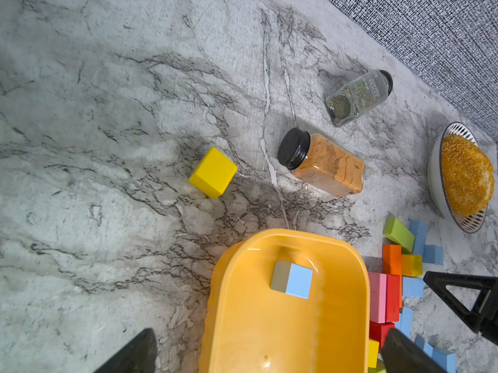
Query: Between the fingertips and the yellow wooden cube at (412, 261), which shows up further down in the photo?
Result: the fingertips
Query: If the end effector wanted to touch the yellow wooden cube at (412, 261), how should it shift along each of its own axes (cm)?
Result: right 22.0 cm, down 13.2 cm, forward 21.1 cm
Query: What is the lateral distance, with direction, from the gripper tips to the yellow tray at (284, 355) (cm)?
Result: right 2.1 cm
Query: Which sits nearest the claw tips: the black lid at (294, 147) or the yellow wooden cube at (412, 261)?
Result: the black lid
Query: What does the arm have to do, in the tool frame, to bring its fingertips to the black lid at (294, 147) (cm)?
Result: right 3.0 cm, up 3.4 cm, forward 17.9 cm
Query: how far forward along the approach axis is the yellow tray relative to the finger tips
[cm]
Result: ~9.3 cm
